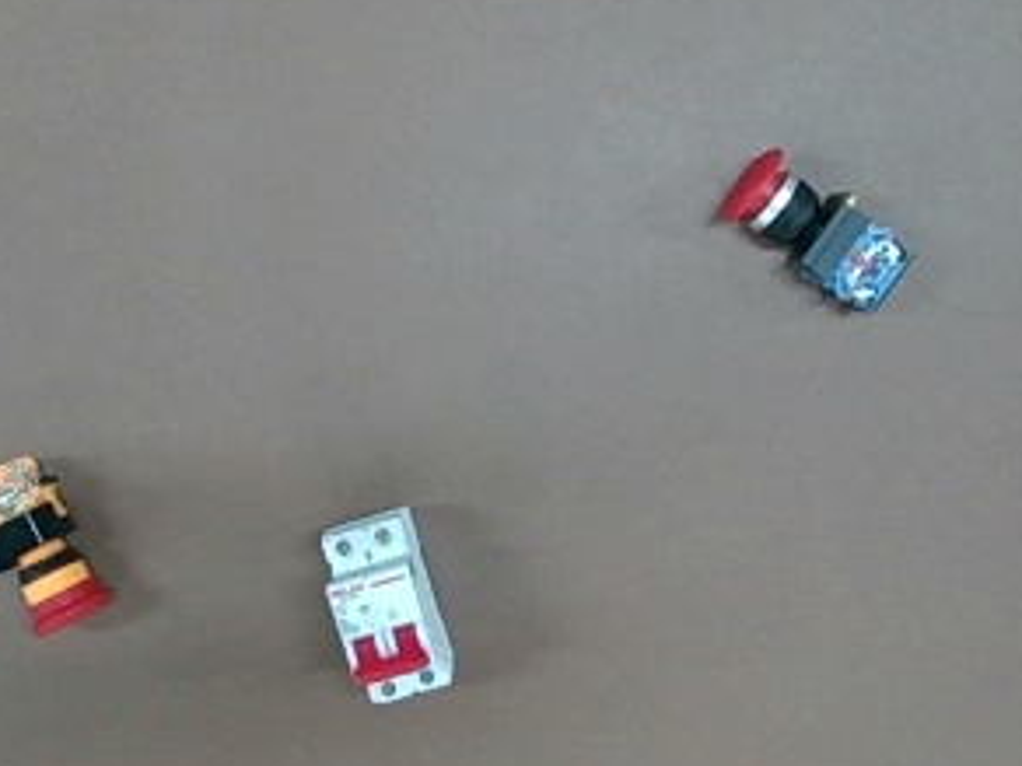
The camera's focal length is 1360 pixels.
Estimate the white circuit breaker located at (x=397, y=648)'s real width, not how big it looks in the image. Give it in cm. Number only. 4.0
